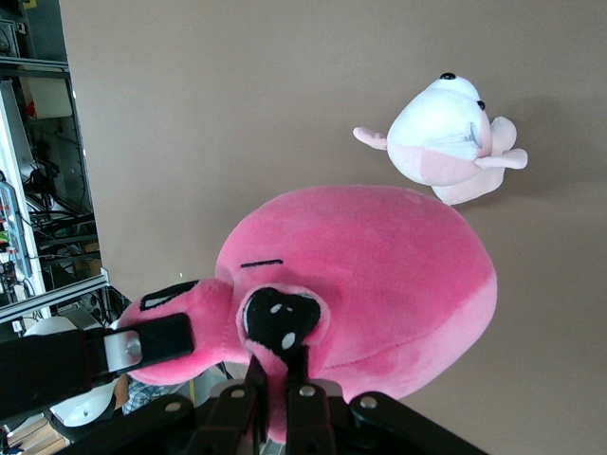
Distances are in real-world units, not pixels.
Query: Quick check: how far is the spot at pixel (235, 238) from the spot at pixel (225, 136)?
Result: approx 0.648m
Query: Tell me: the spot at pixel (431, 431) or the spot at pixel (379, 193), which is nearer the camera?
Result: the spot at pixel (431, 431)
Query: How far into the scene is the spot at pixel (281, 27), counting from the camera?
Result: Approximately 0.633m.
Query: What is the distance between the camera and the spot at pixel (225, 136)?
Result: It's roughly 0.796m from the lens.
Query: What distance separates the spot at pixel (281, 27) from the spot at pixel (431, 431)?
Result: 0.677m
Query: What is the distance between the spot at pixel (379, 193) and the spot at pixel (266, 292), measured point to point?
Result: Estimated: 0.082m.
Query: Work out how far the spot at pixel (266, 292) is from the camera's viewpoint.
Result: Approximately 0.150m.
